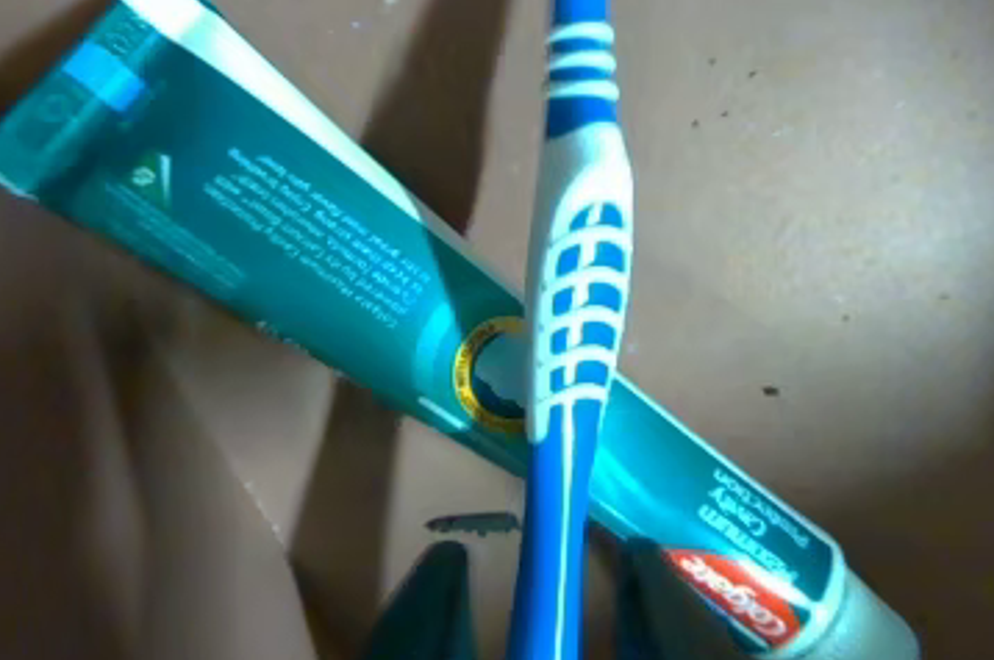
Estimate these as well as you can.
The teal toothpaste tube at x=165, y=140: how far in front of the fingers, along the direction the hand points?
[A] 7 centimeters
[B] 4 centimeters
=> B
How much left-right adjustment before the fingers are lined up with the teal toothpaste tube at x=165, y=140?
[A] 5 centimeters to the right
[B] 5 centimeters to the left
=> B
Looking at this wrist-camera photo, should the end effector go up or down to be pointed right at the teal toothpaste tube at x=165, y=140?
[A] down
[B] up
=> B
